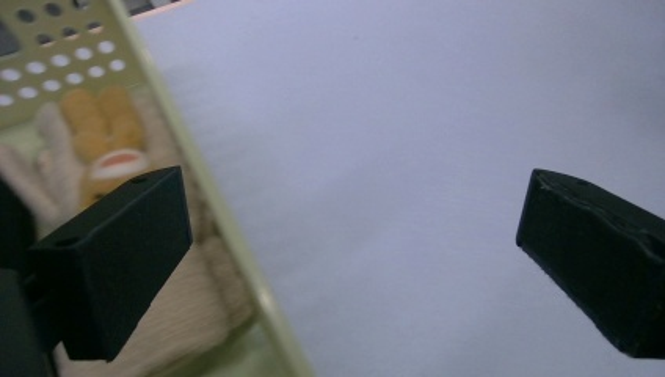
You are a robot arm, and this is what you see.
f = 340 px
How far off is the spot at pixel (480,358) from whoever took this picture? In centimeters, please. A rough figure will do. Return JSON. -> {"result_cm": 19}
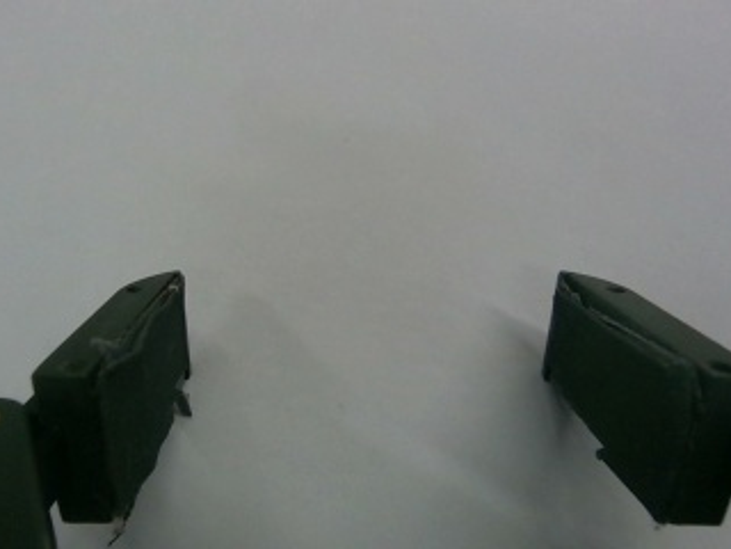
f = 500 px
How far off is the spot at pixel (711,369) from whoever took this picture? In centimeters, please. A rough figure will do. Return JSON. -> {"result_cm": 6}
